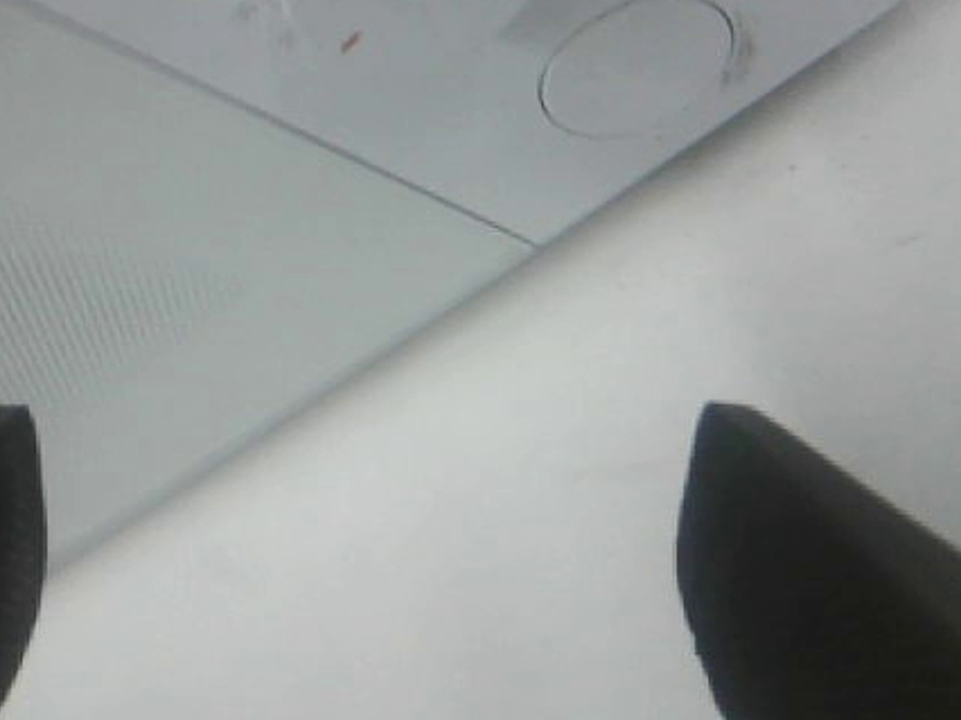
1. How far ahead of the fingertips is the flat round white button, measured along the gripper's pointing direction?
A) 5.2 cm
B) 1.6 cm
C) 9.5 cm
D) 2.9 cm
C)
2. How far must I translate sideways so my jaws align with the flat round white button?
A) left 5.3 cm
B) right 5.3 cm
B)
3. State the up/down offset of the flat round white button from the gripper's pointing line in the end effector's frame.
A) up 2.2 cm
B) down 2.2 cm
A)
